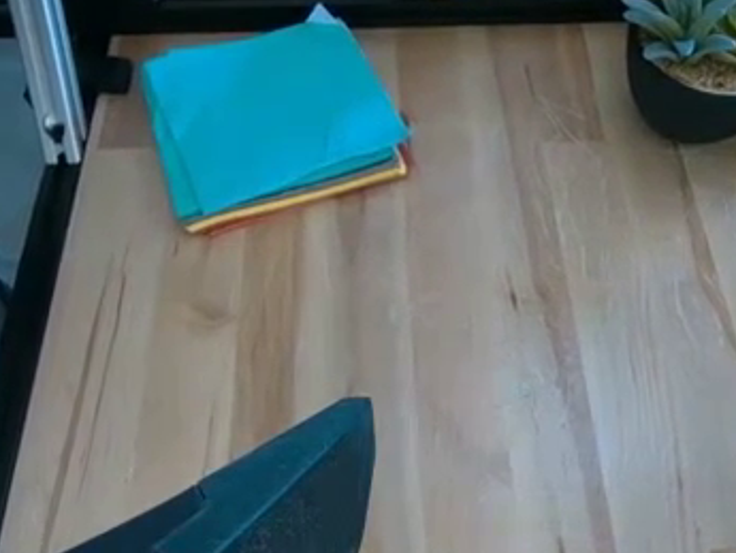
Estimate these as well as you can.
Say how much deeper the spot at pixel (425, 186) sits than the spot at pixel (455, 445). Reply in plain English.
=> Compared with the spot at pixel (455, 445), the spot at pixel (425, 186) is farther from the lens by 8.2 centimeters.
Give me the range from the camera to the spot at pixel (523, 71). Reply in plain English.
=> The camera sees the spot at pixel (523, 71) at a depth of 45.5 centimeters.
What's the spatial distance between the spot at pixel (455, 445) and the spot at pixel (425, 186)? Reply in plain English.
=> The straight-line distance between the spot at pixel (455, 445) and the spot at pixel (425, 186) is 15.8 centimeters.
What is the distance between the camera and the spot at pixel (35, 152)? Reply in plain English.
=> The camera's distance to the spot at pixel (35, 152) comes out to 46.0 centimeters.
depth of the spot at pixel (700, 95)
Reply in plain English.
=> In this image, the depth of the spot at pixel (700, 95) is roughly 35.9 centimeters.
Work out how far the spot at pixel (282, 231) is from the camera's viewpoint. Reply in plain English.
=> The camera sees the spot at pixel (282, 231) at a depth of 40.6 centimeters.
